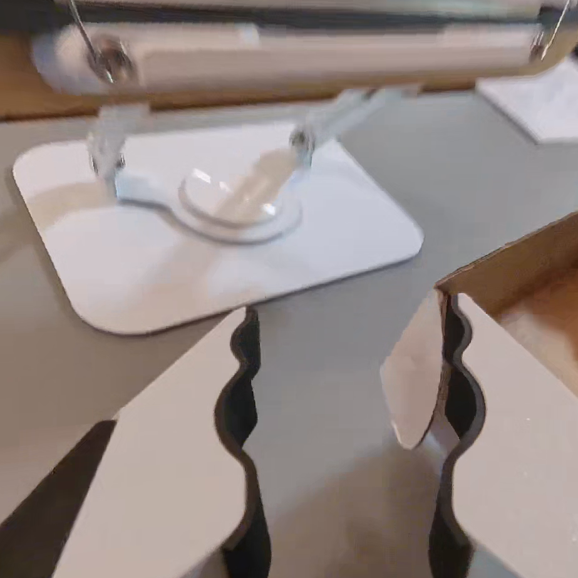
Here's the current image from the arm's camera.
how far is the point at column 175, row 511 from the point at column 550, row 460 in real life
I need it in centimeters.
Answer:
6.0
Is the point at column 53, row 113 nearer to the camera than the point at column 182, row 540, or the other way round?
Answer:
point at column 182, row 540
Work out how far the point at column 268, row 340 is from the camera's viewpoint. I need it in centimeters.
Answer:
27.5
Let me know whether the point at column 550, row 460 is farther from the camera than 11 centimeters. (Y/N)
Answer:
N
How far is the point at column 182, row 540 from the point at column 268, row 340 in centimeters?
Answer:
20.6
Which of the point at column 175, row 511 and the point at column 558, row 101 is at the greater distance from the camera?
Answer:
point at column 558, row 101
